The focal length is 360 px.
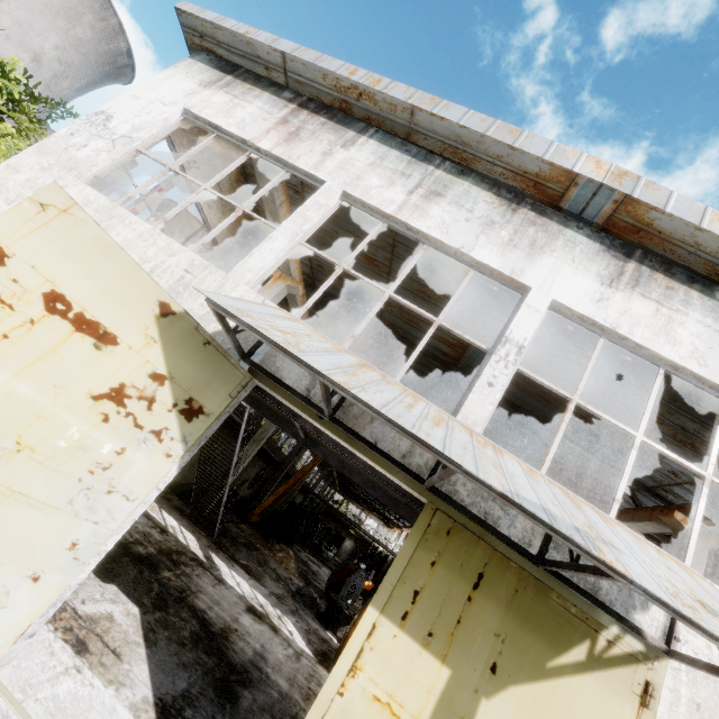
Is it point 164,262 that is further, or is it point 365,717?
point 164,262

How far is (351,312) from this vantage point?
1412 centimetres

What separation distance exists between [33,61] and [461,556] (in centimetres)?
8483

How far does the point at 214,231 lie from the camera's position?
6.25m

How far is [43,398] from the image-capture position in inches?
134

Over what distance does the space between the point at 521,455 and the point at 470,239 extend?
12060 millimetres

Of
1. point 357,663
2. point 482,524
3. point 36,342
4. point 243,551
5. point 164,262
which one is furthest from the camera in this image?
point 243,551

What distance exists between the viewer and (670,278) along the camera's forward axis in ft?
19.6

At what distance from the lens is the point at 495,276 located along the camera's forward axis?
604 cm

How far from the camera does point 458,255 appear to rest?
20.2 ft

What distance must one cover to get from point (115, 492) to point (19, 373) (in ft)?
5.18

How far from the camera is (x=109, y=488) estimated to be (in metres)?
3.95

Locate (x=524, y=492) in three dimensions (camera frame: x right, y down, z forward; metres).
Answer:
(1.46, 1.18, 3.19)

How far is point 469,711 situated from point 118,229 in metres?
7.98

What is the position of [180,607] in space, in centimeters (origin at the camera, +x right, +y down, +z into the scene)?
(-364, 503, 730)

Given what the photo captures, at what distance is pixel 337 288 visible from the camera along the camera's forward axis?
44.4 ft

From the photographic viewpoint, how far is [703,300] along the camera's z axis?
5.79 m

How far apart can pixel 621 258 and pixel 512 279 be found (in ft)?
6.56

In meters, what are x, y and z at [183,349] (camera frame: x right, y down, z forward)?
(-2.06, -0.11, 4.22)

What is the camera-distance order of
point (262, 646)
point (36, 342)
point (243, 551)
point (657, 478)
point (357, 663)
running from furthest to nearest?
point (243, 551)
point (657, 478)
point (262, 646)
point (357, 663)
point (36, 342)

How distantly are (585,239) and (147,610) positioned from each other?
399 inches

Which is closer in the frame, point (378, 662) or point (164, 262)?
point (378, 662)

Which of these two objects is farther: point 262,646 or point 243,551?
point 243,551
